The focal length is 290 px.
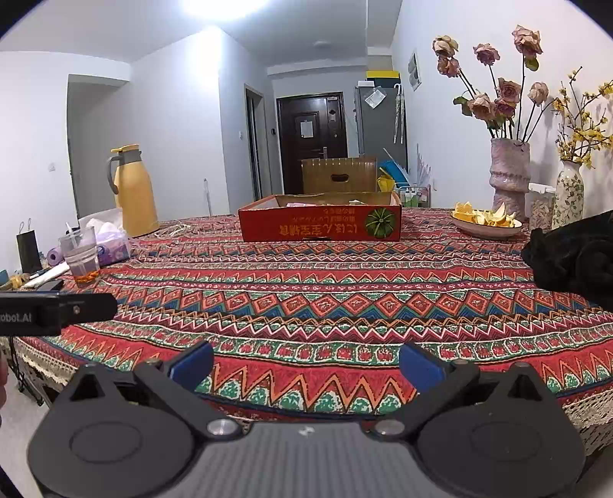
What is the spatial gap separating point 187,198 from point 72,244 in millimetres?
2908

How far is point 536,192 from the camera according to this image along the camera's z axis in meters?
0.506

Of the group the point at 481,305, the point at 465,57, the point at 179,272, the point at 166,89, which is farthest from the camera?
the point at 166,89

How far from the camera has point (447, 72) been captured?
0.559 m

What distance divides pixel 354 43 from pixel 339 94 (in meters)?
1.134

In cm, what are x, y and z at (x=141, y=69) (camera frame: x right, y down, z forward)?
(-212.0, -262.9, 242.8)

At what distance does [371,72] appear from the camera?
2731 mm

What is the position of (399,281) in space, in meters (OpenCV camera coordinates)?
(0.120, 0.007, 0.361)

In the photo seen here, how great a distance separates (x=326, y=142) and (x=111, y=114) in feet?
11.610

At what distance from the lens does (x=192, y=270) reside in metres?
0.465

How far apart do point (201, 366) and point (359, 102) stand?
339.6 centimetres

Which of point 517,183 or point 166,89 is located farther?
point 166,89

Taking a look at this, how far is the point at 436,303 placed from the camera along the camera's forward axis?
0.991ft

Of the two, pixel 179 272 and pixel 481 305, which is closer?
pixel 481 305

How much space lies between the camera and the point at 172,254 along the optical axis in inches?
22.12

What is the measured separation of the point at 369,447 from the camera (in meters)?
0.049

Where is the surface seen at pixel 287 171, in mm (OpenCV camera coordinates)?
(-382, -1891, 4899)

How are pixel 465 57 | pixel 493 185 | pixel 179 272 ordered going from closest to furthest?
pixel 179 272 → pixel 493 185 → pixel 465 57

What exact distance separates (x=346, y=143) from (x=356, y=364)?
4.982m

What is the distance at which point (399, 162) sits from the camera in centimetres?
297.1

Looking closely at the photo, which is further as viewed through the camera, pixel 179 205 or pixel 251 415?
pixel 179 205

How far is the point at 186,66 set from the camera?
94.13 inches

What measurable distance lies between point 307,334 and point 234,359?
0.240 ft
